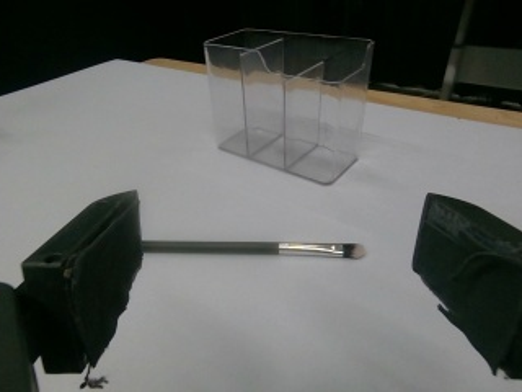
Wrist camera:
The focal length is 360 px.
1. Distance of the brush located at (345, 250) relative to the organiser located at (287, 77)? (in inches) Number only.
5.2
2. Can I get the width of the organiser located at (287, 77)? (in inches) Number only.
5.2
3. What's the range from the camera to the brush located at (345, 250)? (in inches) Number only.
9.0
4. Could you estimate how far the organiser located at (287, 77) is from the camera? (in inches) Number only.
10.3
